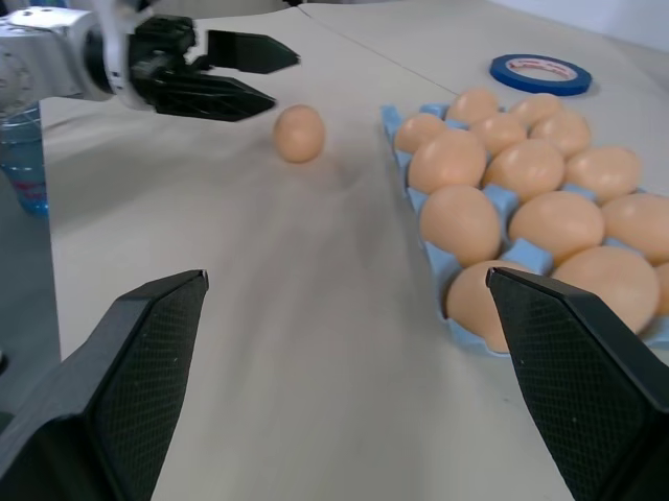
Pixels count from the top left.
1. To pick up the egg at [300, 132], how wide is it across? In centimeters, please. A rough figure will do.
About 4 cm.
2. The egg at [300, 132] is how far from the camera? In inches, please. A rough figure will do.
About 12 in.
